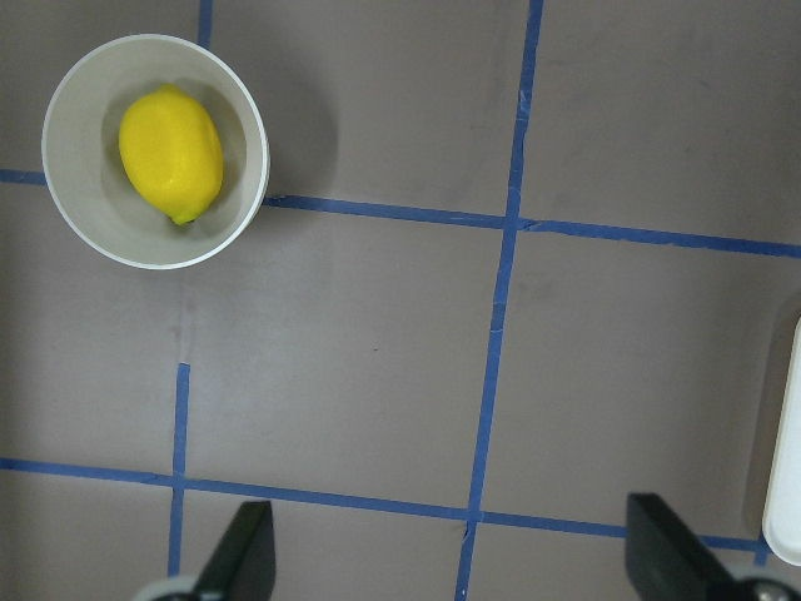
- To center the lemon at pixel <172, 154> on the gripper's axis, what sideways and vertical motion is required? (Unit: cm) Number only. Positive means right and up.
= (-16.9, 13.0)
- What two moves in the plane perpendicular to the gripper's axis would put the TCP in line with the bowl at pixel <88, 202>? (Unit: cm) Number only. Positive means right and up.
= (-23.5, 9.9)
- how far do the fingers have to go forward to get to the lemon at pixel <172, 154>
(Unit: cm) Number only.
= 24.9
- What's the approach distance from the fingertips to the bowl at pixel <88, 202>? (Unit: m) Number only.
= 0.261
